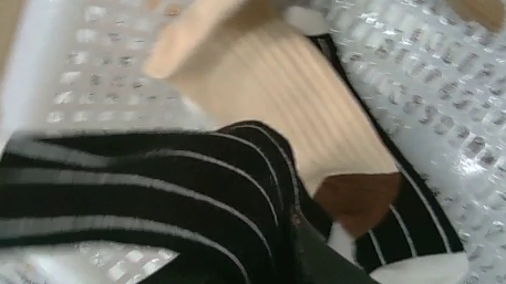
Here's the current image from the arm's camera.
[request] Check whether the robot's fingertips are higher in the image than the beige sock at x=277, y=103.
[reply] No.
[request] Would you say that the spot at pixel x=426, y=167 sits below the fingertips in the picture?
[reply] No.
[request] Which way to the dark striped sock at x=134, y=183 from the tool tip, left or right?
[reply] The lateral correction needed for the dark striped sock at x=134, y=183 is to the left.
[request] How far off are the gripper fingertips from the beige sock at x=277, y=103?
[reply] The distance from the fingertips to the beige sock at x=277, y=103 is 8.8 centimeters.
